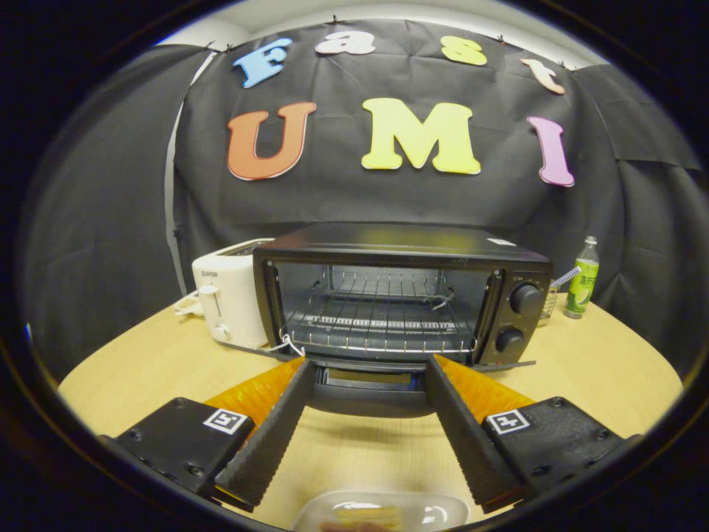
Who is nearer to the camera, the spot at <473, 268> or the spot at <233, 288>?
Answer:
The nearer one is the spot at <473, 268>.
Distance of the spot at <507, 311> from the lens?
Answer:
It's roughly 21.5 centimeters from the lens.
which one is more distant the spot at <326, 137> or the spot at <458, 377>
Answer:
The spot at <326, 137>, I'd say.
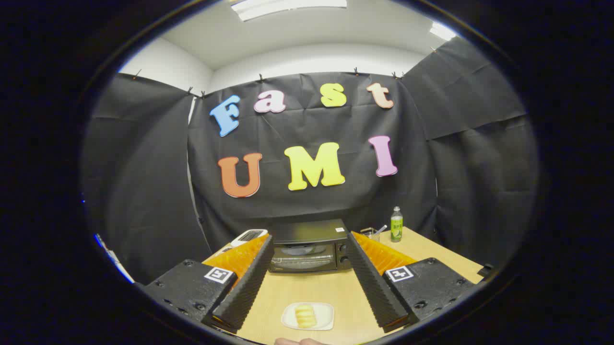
Who is nearer to the camera, the spot at <441, 142> or the spot at <386, 83>?
Answer:
The nearer one is the spot at <441, 142>.
Distance of the spot at <258, 224> from the lens?
Answer:
It's roughly 90.3 centimeters from the lens.
